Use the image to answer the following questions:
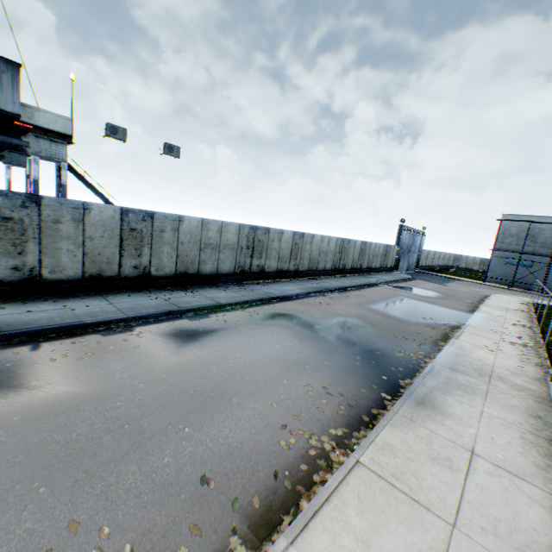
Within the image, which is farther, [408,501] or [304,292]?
[304,292]

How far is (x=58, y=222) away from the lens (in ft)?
30.9

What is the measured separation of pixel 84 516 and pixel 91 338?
5.22 metres

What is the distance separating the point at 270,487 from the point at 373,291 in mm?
18801

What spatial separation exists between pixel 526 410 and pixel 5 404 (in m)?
11.0

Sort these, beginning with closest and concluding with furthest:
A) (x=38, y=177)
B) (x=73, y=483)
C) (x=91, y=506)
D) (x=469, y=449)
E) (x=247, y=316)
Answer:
(x=91, y=506) → (x=73, y=483) → (x=469, y=449) → (x=247, y=316) → (x=38, y=177)

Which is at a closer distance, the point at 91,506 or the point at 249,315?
the point at 91,506

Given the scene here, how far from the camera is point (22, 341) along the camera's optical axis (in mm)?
6891

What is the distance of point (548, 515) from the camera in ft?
13.0

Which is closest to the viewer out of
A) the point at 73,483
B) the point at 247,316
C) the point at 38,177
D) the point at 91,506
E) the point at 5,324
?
the point at 91,506

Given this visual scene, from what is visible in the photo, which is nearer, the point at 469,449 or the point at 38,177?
the point at 469,449

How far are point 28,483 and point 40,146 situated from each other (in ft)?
46.6

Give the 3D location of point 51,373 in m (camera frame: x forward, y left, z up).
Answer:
(5.85, 4.76, -2.06)

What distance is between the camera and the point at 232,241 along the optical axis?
50.0ft

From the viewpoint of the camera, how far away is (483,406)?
6598mm

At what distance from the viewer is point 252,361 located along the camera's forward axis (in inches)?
298

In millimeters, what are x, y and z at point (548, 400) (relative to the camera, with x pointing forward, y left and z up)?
(7363, -7283, -3325)

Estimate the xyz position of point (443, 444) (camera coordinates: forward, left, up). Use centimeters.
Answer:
(510, -310, -312)

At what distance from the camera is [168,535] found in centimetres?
322

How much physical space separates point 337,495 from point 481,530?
6.15ft

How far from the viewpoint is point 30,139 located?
39.4 ft

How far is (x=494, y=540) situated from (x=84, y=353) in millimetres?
8307

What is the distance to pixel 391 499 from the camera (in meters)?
3.85
